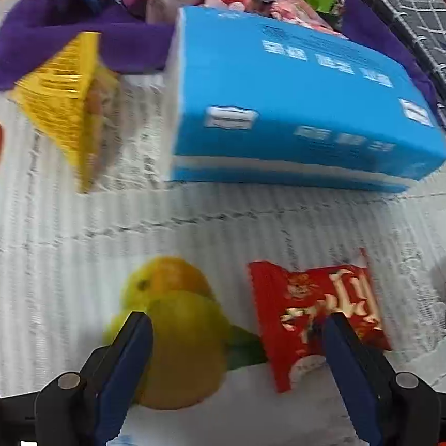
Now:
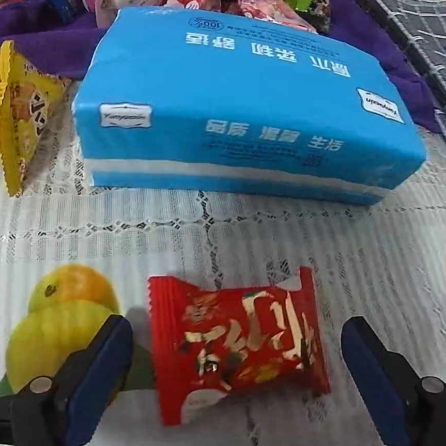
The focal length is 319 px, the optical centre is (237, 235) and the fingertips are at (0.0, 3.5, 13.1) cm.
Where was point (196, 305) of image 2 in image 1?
[294, 284]
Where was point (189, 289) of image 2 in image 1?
[283, 271]
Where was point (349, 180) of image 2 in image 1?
[389, 173]
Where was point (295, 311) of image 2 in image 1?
[368, 284]
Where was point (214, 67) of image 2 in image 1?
[291, 76]
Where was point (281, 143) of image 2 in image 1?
[349, 146]
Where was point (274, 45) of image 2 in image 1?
[333, 57]
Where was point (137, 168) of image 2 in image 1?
[220, 164]
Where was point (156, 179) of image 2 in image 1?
[232, 173]
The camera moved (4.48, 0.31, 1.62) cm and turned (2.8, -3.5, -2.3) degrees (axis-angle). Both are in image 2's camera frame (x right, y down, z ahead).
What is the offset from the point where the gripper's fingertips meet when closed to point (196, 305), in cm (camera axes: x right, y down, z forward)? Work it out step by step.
In image 1: (294, 284)
Lens distortion: small
Corrected for the turn = (294, 284) rotated by (-2.8, 3.5, 2.3) degrees = (313, 304)
Parallax in x = 313 - 196 = 117 px
Pixels from centre = 313 - 237 = 76 px
Depth = (focal length * move right - pixels from centre * move ahead) / parallax = (319 * 4.48 - 76 * 1.62) / 117 = (1429.12 - 123.12) / 117 = 1306 / 117 = 11.2 cm
Right of the camera = (x - centre x) * depth / focal length = (196 - 237) * 11.2 / 319 = -1.4 cm
Down from the camera = (y - centre y) * depth / focal length = (305 - 235) * 11.2 / 319 = 2.5 cm
Offset = (right, down, depth) - fingertips = (-1.4, 2.5, 11.2) - (0.0, 3.5, 13.1) = (-1.4, -1.0, -1.9) cm
Is that point where the fingertips would close? maybe
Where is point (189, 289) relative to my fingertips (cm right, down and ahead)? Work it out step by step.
In image 1: (283, 271)
Lens distortion: small
Corrected for the turn = (283, 271) rotated by (-2.8, 3.5, 2.3) degrees = (302, 290)
Parallax in x = 302 - 189 = 113 px
Pixels from centre = 302 - 237 = 65 px
Depth = (focal length * move right - pixels from centre * move ahead) / parallax = (319 * 4.48 - 65 * 1.62) / 113 = (1429.12 - 105.3) / 113 = 1323.82 / 113 = 11.7 cm
Right of the camera = (x - centre x) * depth / focal length = (189 - 237) * 11.7 / 319 = -1.8 cm
Down from the camera = (y - centre y) * depth / focal length = (289 - 235) * 11.7 / 319 = 2.0 cm
Offset = (right, down, depth) - fingertips = (-1.8, 2.0, 11.7) - (0.0, 3.5, 13.1) = (-1.8, -1.5, -1.4) cm
Is that point where the fingertips would close? maybe
